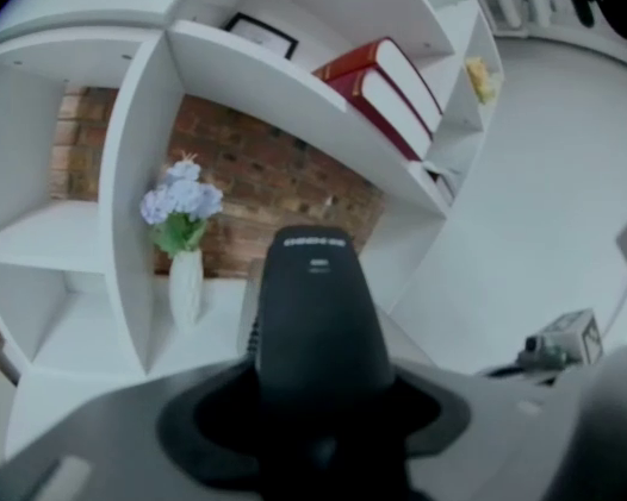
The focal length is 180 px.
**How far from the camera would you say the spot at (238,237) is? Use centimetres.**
approximately 52.2 cm

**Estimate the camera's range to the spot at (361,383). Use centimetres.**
approximately 6.8 cm

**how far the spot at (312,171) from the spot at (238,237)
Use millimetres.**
approximately 299 mm

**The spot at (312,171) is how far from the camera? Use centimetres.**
approximately 53.6 cm

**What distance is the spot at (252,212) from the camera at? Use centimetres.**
approximately 50.7 cm

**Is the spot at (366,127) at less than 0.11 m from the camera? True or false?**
false

